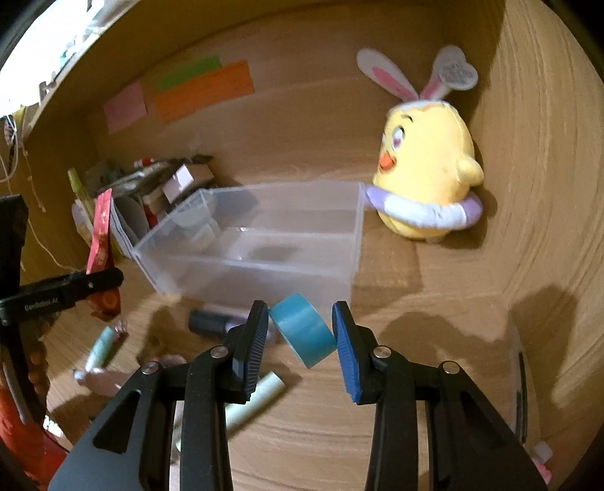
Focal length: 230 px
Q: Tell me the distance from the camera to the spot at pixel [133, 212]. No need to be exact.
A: approximately 34cm
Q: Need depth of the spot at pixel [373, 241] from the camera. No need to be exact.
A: approximately 30cm
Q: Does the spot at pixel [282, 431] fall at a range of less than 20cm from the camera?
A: yes
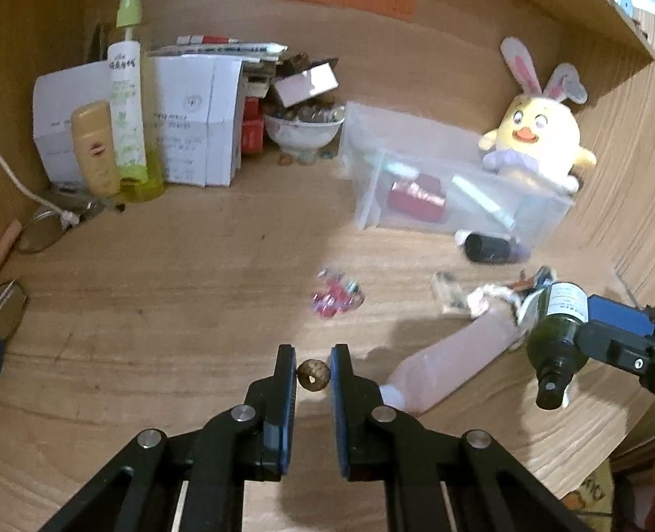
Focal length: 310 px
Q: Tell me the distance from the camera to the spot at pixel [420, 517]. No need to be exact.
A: approximately 4cm
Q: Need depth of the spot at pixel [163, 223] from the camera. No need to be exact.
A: approximately 24cm
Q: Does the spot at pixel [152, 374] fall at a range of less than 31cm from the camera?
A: yes
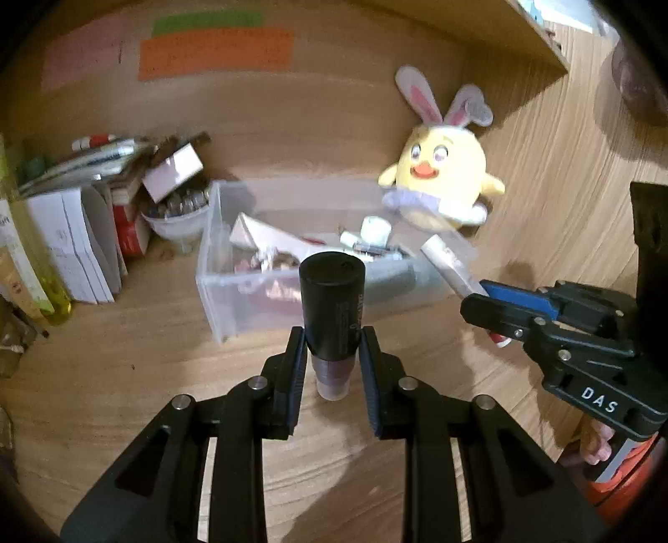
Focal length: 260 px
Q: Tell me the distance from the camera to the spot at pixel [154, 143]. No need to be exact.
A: approximately 25cm
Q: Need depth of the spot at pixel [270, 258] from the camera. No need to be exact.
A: approximately 22cm
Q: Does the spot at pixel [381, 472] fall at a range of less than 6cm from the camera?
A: no
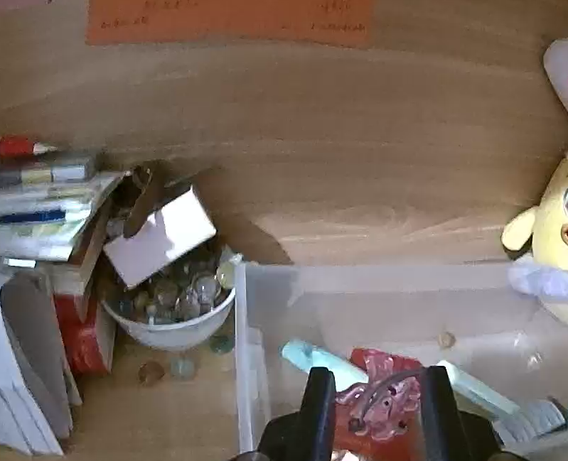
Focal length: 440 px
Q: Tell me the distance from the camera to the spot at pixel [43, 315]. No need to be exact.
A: approximately 23cm
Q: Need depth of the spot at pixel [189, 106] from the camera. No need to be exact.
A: approximately 31cm
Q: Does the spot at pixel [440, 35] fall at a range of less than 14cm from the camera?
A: no
